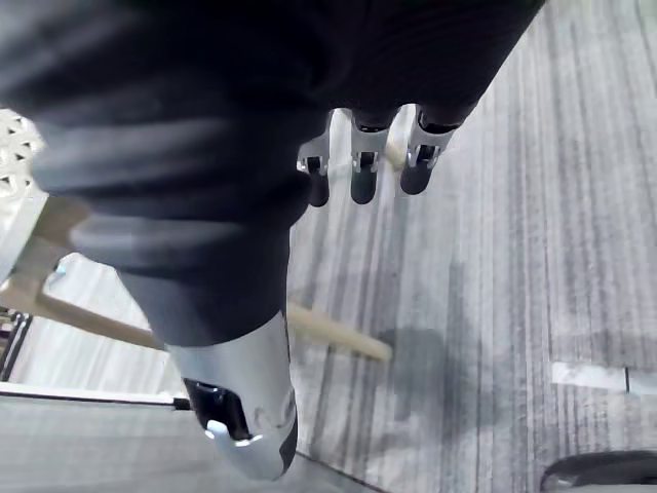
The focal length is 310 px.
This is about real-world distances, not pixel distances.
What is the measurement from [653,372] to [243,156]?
0.409 meters

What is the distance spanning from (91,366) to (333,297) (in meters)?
1.350

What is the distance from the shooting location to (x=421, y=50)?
2.46 inches

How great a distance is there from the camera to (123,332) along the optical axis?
54.6 cm

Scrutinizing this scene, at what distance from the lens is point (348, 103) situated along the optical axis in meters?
0.071

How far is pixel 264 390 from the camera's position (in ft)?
0.245

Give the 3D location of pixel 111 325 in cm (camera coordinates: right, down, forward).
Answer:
(-35.4, 11.5, 53.0)

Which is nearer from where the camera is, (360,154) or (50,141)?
(50,141)

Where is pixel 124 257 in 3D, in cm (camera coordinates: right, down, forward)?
(-3.4, 0.0, 5.4)

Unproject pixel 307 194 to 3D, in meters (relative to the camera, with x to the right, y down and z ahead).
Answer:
(-0.003, -0.013, 0.065)

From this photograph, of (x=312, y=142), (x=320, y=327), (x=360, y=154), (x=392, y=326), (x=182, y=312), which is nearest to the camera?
(x=182, y=312)

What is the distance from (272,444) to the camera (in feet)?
0.270

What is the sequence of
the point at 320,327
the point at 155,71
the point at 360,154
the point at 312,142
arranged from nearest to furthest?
the point at 155,71, the point at 312,142, the point at 360,154, the point at 320,327

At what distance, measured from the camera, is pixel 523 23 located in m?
0.064

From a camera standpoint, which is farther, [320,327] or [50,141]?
[320,327]

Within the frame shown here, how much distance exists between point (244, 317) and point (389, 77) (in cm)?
6.0

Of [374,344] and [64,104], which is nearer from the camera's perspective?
[64,104]

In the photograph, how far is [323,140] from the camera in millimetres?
135

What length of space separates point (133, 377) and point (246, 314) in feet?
3.902

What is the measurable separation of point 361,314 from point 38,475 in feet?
1.360

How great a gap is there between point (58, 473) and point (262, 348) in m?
0.388

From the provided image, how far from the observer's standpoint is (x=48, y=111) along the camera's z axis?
0.142ft

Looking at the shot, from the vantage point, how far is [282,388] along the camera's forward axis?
0.261 feet
